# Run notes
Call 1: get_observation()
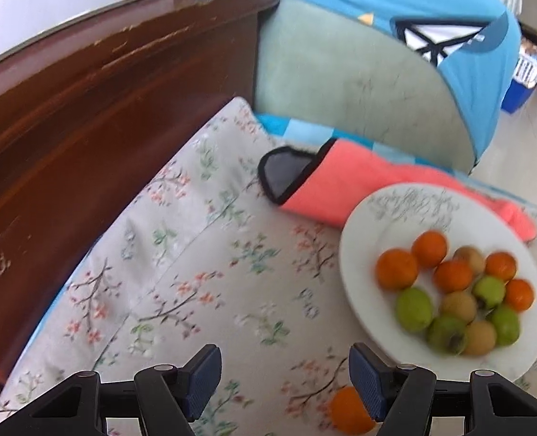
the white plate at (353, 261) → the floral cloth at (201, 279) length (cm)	11.9
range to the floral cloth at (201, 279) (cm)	27.0
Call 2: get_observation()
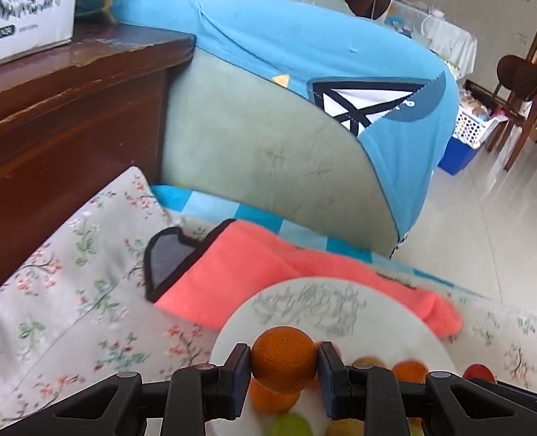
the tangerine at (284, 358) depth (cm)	12.8
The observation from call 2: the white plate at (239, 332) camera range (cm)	24.7
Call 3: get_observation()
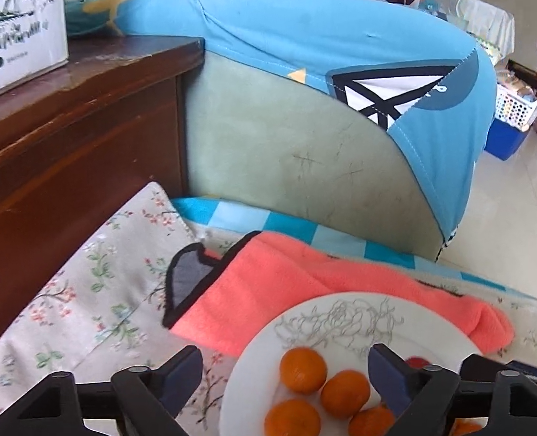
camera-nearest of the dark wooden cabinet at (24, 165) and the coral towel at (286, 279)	dark wooden cabinet
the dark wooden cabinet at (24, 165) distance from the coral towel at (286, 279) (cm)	21.7
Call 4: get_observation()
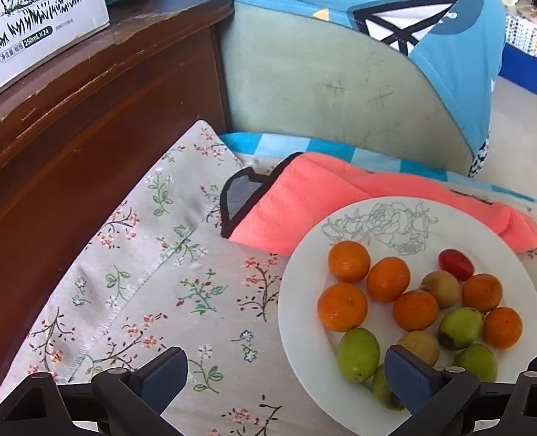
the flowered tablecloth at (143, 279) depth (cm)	29.4
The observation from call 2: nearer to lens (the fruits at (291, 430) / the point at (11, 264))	fruits at (291, 430)
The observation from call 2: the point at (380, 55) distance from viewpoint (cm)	31.0
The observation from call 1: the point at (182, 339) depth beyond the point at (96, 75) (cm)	4.5
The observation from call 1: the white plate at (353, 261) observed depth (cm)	26.8
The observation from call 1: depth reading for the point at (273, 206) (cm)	33.7
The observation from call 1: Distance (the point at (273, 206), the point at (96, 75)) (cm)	20.1
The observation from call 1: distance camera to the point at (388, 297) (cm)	25.2
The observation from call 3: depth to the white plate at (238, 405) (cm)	19.8
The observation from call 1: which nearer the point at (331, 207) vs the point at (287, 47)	point at (331, 207)
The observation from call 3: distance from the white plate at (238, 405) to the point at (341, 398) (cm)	6.4
